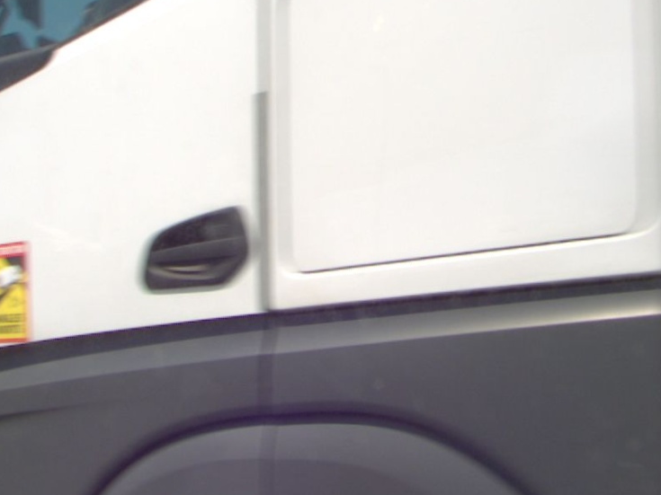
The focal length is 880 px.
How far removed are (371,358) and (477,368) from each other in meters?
0.23

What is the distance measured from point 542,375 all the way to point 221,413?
2.25 ft

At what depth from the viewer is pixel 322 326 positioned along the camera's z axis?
5.80ft

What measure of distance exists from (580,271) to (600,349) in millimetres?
177

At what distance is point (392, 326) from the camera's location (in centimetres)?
173

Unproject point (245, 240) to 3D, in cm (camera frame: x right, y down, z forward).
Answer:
(-18, -1, 190)

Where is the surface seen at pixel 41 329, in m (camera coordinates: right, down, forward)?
(-0.76, 0.21, 2.29)

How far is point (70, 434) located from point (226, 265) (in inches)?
22.4

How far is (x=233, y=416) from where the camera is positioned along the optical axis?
1.85m

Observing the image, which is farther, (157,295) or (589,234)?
(157,295)

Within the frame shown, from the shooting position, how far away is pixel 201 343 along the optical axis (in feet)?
6.40

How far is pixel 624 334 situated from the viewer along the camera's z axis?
1530 millimetres

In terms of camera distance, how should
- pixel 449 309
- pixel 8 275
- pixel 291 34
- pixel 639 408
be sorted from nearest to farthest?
pixel 639 408 → pixel 449 309 → pixel 291 34 → pixel 8 275

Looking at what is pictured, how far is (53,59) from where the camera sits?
2247mm

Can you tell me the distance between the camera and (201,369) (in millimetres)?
1947

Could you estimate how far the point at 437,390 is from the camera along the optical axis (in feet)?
5.28

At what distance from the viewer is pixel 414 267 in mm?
1637

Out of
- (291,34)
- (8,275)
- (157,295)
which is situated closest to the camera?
(291,34)

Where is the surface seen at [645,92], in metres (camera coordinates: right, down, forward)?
(0.49, -0.23, 1.42)

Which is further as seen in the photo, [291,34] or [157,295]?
[157,295]

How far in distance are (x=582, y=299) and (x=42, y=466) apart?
4.58ft

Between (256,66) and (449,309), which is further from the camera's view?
(256,66)

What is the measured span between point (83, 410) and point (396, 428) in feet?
2.74
